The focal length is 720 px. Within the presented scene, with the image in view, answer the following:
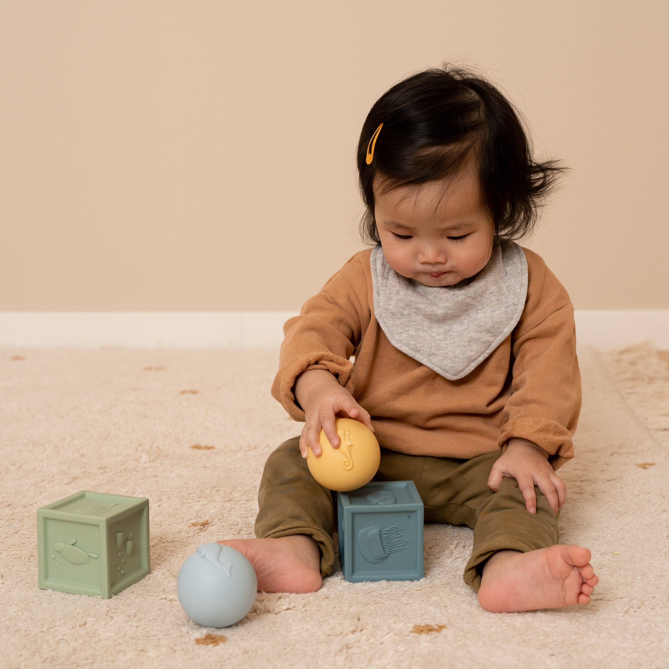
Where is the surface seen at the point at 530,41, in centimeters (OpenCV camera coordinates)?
(54, -81, 199)

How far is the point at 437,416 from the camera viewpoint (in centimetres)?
93

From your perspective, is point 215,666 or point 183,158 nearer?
point 215,666

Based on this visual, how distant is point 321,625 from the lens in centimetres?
63

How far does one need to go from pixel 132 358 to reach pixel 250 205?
0.56m

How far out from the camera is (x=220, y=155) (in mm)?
2088

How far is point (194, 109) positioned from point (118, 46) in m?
0.27

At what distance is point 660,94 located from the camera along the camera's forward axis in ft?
6.58

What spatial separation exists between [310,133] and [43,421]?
1.16m

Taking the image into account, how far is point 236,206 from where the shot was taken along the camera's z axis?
2109 mm

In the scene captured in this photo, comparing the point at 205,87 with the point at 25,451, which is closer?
the point at 25,451

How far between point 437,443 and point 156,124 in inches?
59.9

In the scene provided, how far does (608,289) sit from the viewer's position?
211 cm

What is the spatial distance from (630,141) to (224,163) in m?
1.15

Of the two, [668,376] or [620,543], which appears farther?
[668,376]

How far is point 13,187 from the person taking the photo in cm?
214

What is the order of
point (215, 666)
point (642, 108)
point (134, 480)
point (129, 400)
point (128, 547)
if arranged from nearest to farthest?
point (215, 666)
point (128, 547)
point (134, 480)
point (129, 400)
point (642, 108)

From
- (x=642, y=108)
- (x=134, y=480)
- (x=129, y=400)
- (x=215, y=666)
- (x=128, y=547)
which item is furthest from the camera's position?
(x=642, y=108)

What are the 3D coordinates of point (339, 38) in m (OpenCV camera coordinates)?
(0.01, -0.83, 2.03)

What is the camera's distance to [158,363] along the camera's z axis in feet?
6.07

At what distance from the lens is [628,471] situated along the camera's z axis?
108cm

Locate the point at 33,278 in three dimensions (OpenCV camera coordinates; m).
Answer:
(-0.91, -0.17, 2.18)

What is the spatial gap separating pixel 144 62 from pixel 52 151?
37 cm
